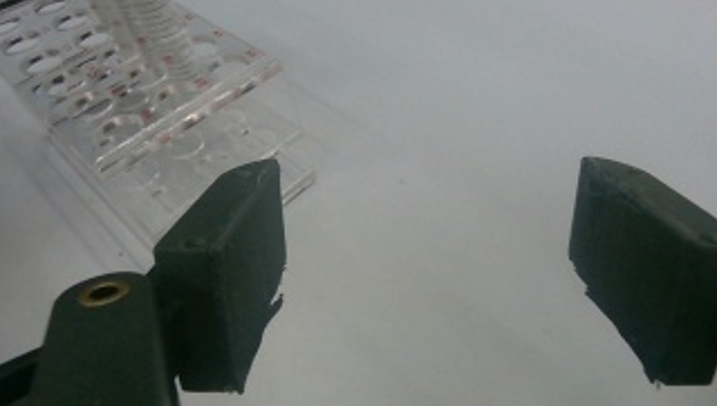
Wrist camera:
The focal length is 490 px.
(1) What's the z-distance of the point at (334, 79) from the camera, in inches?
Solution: 11.8
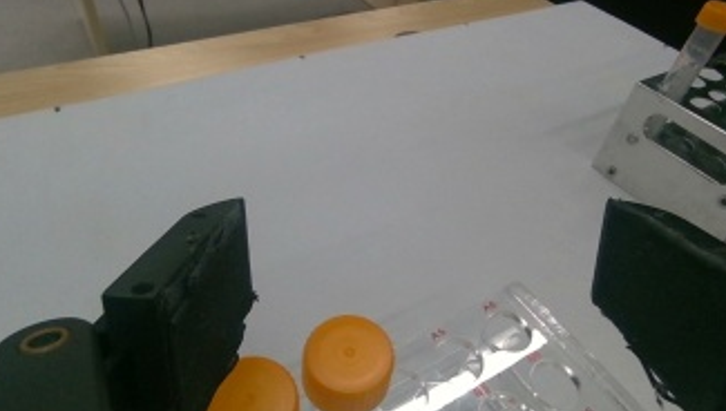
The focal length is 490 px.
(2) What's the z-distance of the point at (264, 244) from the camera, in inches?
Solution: 11.3
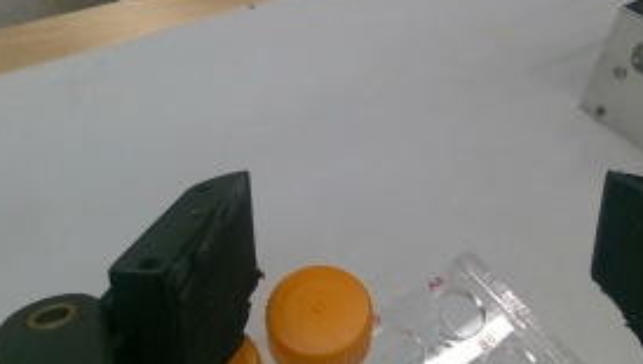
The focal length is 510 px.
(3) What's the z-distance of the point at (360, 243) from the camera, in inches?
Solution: 10.2
